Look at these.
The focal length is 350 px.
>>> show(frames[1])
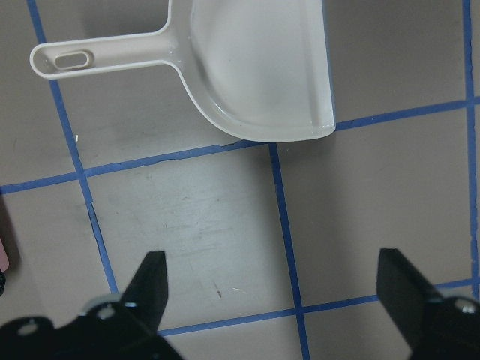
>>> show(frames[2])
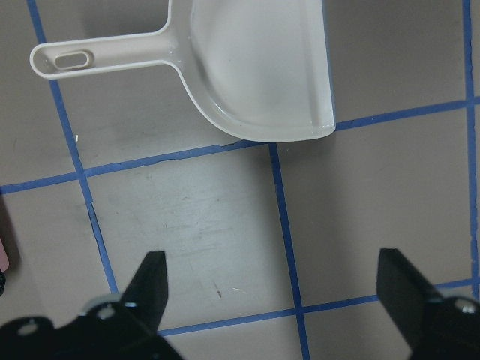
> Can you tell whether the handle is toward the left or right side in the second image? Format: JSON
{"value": "left"}
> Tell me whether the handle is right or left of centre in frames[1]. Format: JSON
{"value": "left"}
